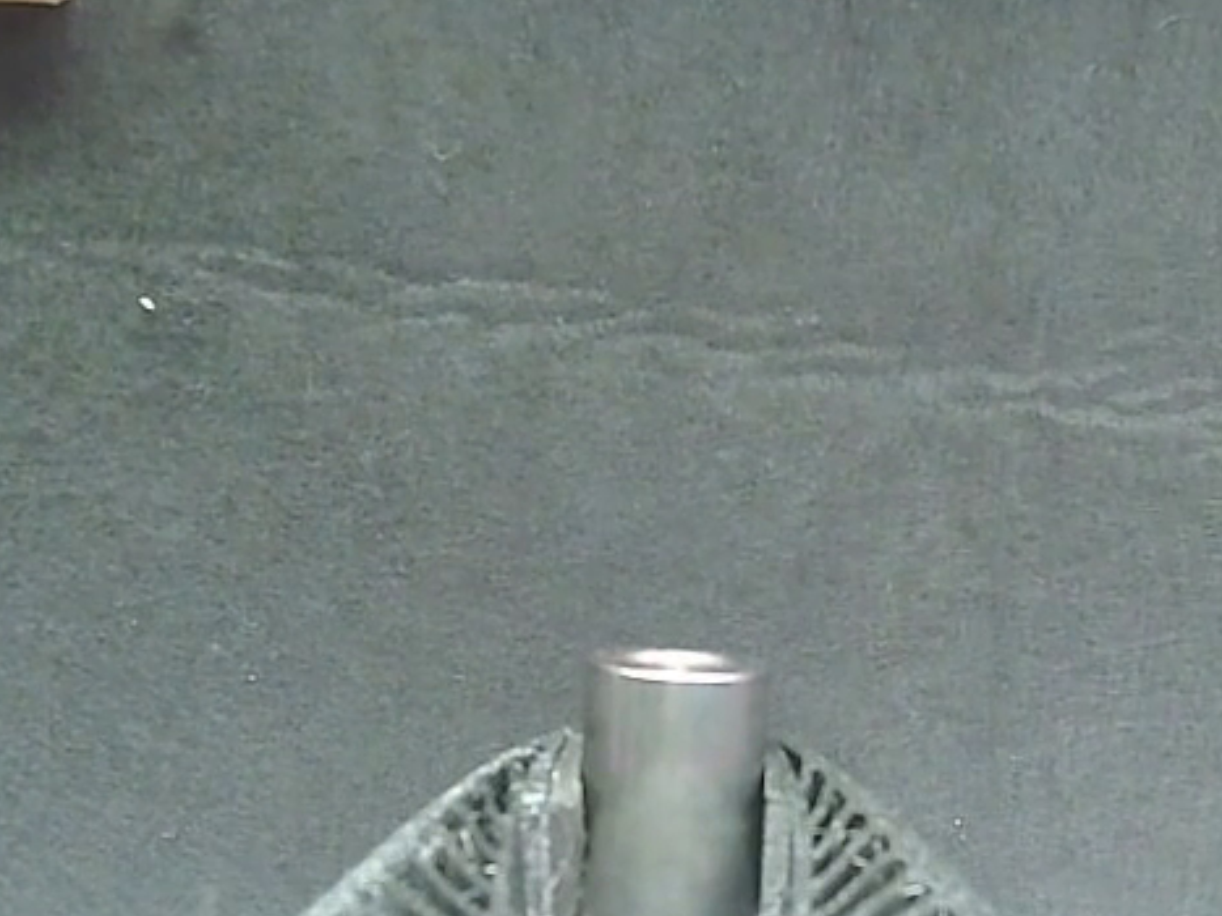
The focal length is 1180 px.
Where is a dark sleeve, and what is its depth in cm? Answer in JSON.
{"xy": [665, 841], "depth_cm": 12.5}
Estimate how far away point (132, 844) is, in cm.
26.3
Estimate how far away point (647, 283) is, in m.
0.26
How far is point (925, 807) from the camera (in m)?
0.28
